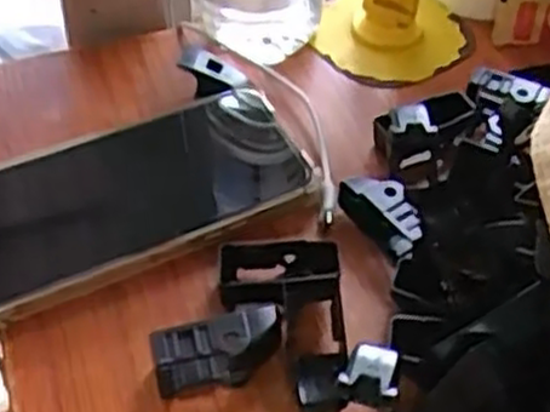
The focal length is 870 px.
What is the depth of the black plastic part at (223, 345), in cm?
33.6
